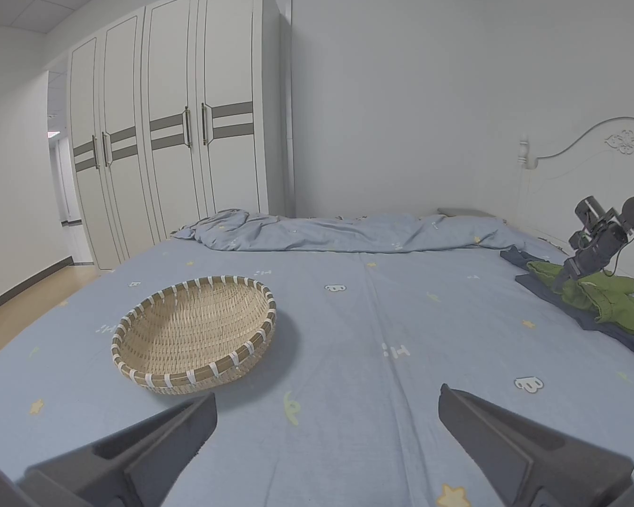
Can you tell me which is farther away, the point at (451, 337) or the point at (392, 227)? Answer in a sentence.
Between the point at (451, 337) and the point at (392, 227), the greater distance from the camera belongs to the point at (392, 227).
Depth estimate for the point at (209, 249), please. Answer in a sentence.
From where the picture was taken, the point at (209, 249) is about 922 mm away.
Give me the difference in range between the point at (240, 217) and the point at (468, 330), the first being farther. Answer in a sentence.
From the camera, the point at (240, 217) is more distant than the point at (468, 330) by 730 mm.
I want to know how far the point at (242, 106) is from the camera. Answer in a sentence.
Seen from the camera, the point at (242, 106) lies at a depth of 1219 mm.
How far back from the lens is the point at (238, 302)? Answer in a sentence.
The camera depth at the point at (238, 302) is 477 mm.
The point at (242, 106) is how far from the point at (451, 337)? Answer in a sentence.
From the point at (451, 337) to the point at (242, 106) it is 1427 mm.
Measure how far the point at (209, 249) and the point at (238, 302) are from each other. Answer in a sentence.
Measured point to point, the point at (209, 249) and the point at (238, 302) are 530 mm apart.
Please give distance of the point at (468, 330) from the point at (392, 227). Answer in a sentence.
A string stretched from the point at (468, 330) to the point at (392, 227) would measure 601 mm.
